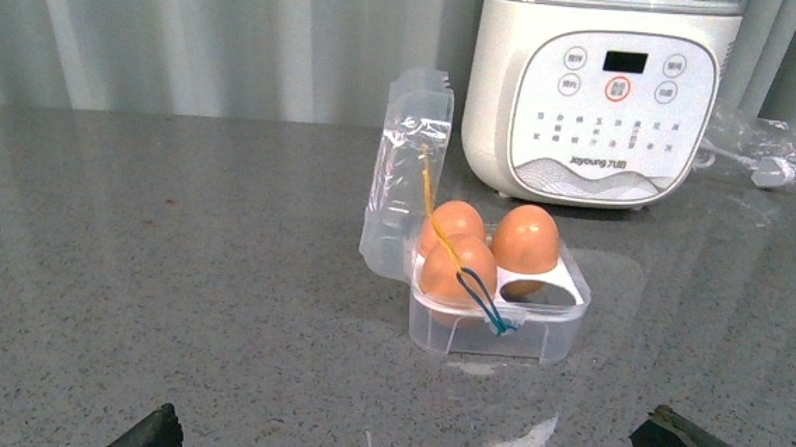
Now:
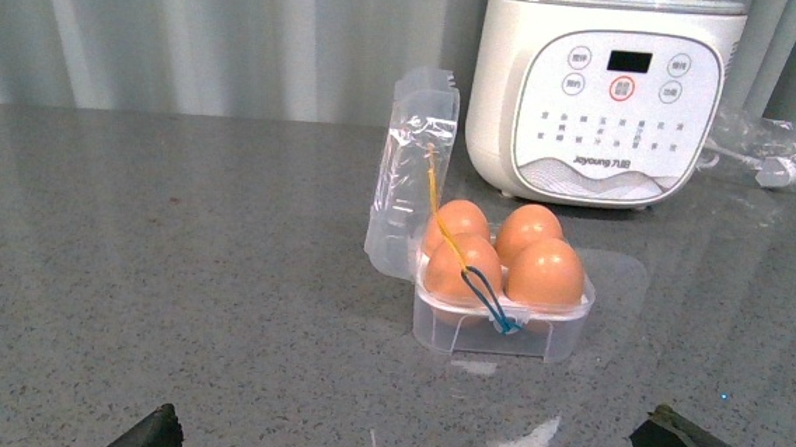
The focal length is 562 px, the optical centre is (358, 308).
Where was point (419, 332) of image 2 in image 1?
[415, 334]
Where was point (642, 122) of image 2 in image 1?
[638, 122]
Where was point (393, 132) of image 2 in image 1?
[387, 133]
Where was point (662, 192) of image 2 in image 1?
[658, 192]
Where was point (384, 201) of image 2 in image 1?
[379, 202]
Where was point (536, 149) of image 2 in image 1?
[532, 149]
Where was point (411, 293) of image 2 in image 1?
[406, 294]
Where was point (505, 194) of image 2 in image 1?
[501, 194]
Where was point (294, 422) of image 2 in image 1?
[290, 424]
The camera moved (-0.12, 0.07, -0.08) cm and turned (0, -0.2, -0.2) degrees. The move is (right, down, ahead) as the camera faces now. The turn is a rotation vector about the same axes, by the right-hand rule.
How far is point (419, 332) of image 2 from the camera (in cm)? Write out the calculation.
Match in image 1: (415, 334)
Lens distortion: small
Corrected for the turn = (415, 334) rotated by (0, 0.2, 0.2) degrees = (417, 334)
Disparity in x = 417 - 419 = -2 px, too small to triangulate
Estimated depth ≈ 32.4 cm
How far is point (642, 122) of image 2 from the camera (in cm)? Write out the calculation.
Match in image 1: (638, 122)
Lens distortion: small
Corrected for the turn = (638, 122) rotated by (0, 0.2, 0.2) degrees = (641, 123)
Disparity in x = 641 - 642 = -1 px, too small to triangulate
Estimated depth ≈ 43.7 cm
